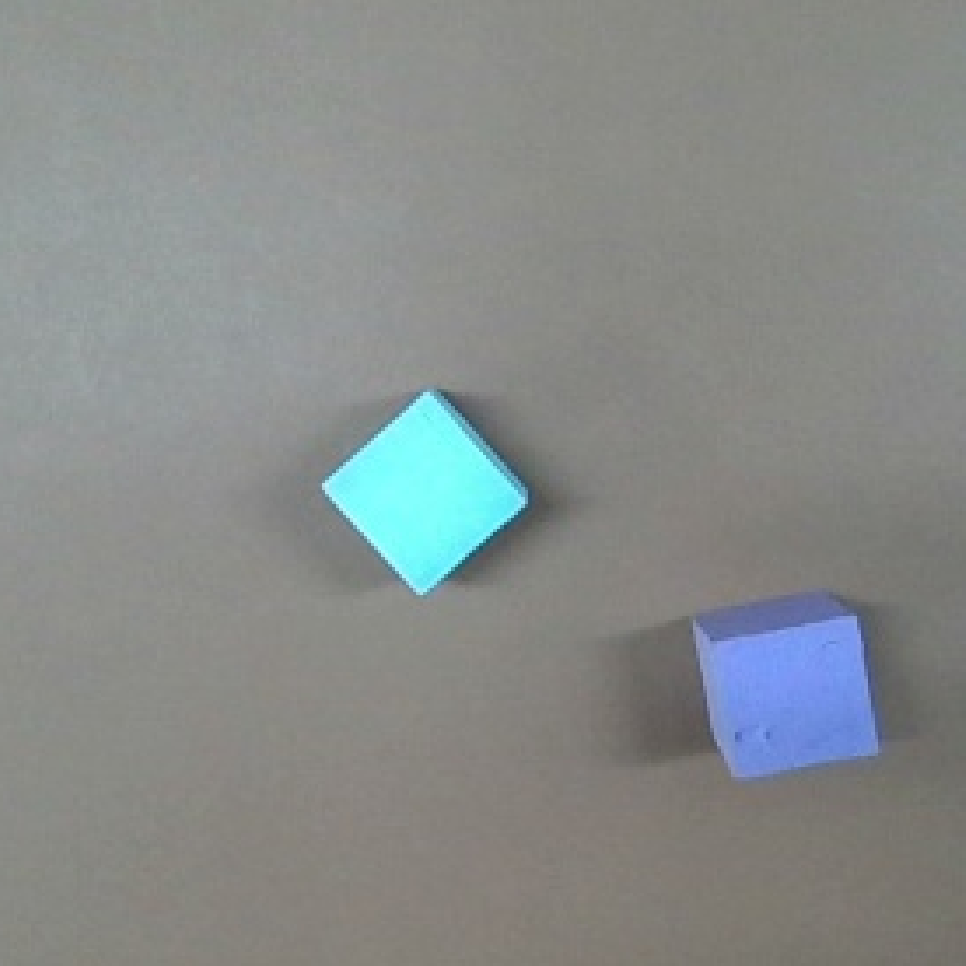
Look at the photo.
| the light blue block width | 0.064 meters |
| the light blue block z-depth | 0.549 meters |
